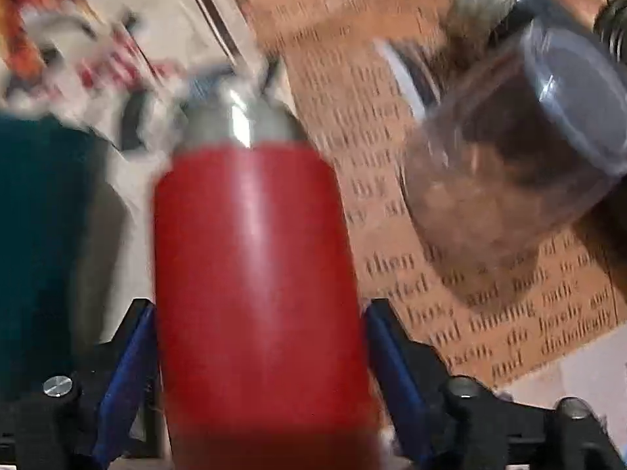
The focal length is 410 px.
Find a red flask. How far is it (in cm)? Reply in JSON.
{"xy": [270, 409], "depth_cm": 8.5}
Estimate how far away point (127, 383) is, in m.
0.084
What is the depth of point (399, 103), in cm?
18.0
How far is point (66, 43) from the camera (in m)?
0.247
